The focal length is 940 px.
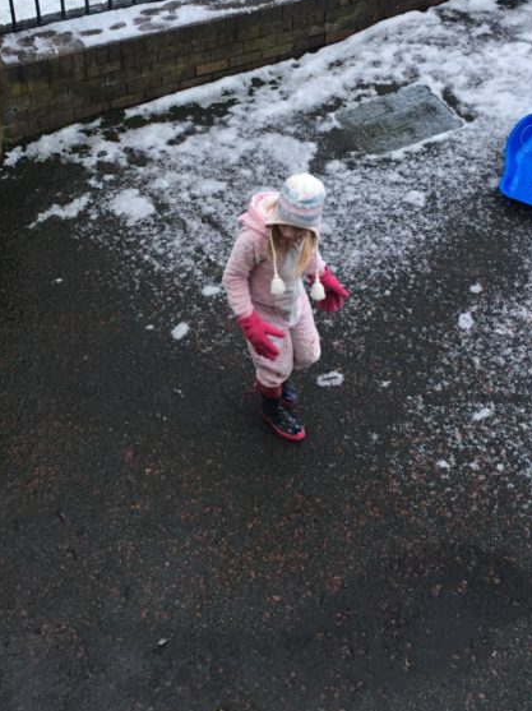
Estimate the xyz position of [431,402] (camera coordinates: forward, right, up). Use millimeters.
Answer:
(4477, 772, -216)

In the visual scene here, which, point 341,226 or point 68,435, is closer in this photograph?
point 68,435

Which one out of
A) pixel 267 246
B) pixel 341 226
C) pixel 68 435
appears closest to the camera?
pixel 267 246

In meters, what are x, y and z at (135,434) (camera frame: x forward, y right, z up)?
(4.30, -0.59, -0.36)

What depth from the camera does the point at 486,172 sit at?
564 cm

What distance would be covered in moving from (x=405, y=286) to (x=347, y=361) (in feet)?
2.06

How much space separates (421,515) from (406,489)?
0.44ft

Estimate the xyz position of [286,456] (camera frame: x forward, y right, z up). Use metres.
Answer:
(4.25, 0.09, -0.44)

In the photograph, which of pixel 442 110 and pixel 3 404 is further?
pixel 442 110

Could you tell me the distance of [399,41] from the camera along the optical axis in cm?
654

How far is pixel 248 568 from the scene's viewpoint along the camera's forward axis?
388 cm

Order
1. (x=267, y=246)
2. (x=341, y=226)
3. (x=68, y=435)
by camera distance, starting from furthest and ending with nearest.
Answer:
(x=341, y=226)
(x=68, y=435)
(x=267, y=246)

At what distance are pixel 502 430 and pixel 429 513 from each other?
1.94 ft

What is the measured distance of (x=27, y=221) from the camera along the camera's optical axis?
17.2ft

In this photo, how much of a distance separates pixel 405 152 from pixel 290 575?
291 cm

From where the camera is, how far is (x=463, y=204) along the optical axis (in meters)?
5.44

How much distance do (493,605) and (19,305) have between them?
267 centimetres

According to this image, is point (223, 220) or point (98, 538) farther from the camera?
point (223, 220)

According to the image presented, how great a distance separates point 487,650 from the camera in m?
3.69

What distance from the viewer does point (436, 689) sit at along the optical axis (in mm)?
3586

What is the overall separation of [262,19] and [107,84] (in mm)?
1128

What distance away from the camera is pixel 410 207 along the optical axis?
5409 millimetres

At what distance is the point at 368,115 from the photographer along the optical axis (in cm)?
596
